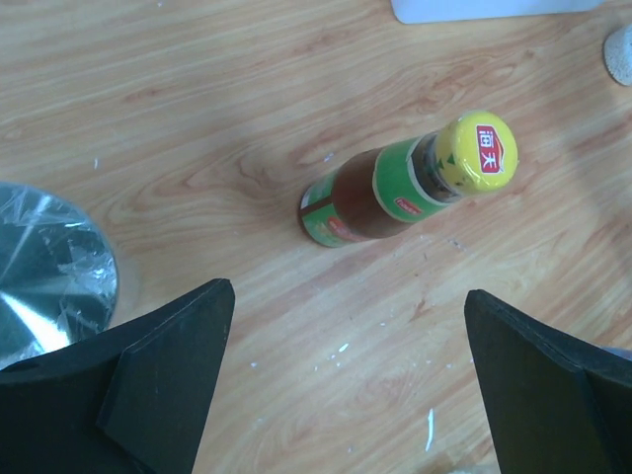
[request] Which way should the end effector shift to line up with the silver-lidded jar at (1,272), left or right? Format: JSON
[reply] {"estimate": "left"}
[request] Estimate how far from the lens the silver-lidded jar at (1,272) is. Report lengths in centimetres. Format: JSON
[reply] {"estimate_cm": 13.2}
